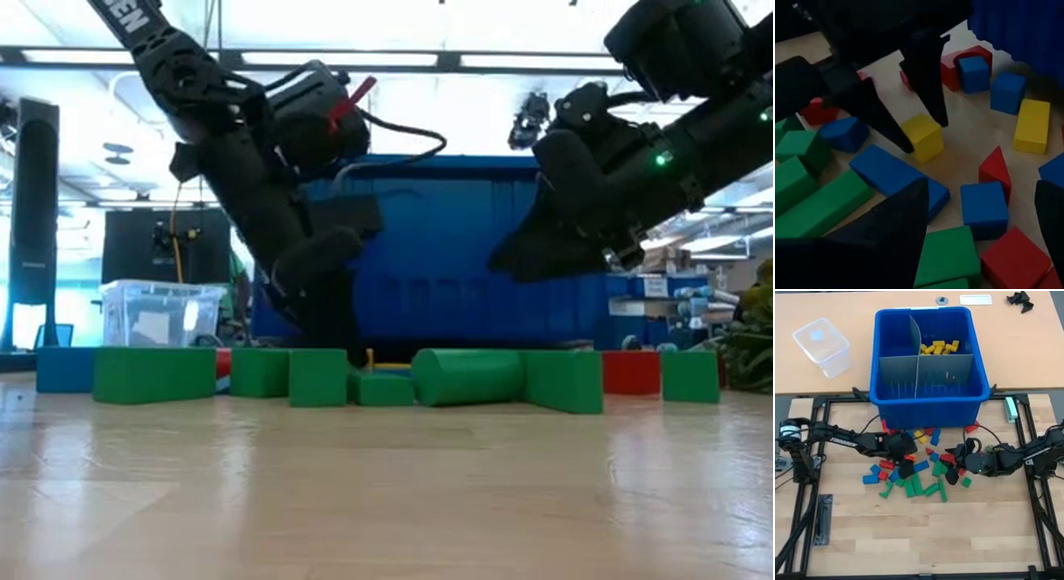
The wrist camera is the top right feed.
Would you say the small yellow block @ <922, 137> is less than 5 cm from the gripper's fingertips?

no

